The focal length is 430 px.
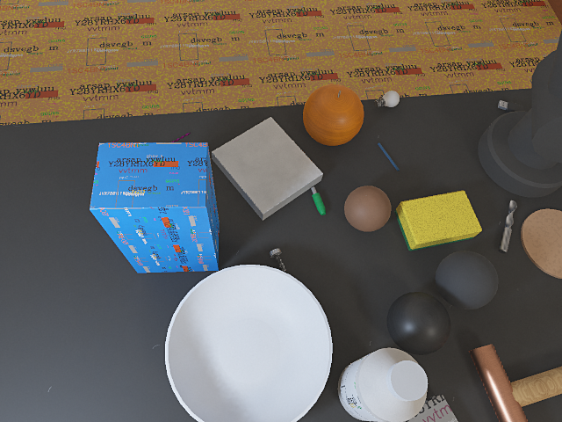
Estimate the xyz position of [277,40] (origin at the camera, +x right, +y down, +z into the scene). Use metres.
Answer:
(-0.016, -0.678, 1.719)

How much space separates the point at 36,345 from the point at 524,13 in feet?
7.19

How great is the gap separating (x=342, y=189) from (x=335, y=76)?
1192 millimetres

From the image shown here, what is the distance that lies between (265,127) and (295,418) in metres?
0.36

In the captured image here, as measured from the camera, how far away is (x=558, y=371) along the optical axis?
0.47m

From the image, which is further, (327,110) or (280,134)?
(280,134)

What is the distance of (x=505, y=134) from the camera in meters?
0.59

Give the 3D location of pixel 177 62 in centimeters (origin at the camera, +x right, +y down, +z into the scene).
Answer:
(-38.9, -55.8, 163.2)

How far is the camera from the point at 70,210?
53.6 cm

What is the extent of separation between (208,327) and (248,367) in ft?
0.20

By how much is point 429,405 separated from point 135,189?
0.37 m

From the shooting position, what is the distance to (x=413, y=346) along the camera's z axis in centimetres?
44.9

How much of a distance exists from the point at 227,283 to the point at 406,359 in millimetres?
205

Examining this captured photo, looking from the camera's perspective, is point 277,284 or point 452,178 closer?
point 277,284

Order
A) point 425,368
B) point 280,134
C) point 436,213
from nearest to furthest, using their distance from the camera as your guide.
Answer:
point 425,368 → point 436,213 → point 280,134

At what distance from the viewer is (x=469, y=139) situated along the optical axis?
0.63 meters

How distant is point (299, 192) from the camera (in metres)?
0.56

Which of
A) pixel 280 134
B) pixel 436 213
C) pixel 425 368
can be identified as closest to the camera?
pixel 425 368

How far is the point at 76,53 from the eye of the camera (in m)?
1.62

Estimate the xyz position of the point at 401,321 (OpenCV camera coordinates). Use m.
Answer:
(0.126, 0.115, 0.451)

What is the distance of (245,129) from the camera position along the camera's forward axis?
1.989ft

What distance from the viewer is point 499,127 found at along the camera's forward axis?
0.59 meters

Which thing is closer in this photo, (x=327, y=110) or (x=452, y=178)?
(x=327, y=110)
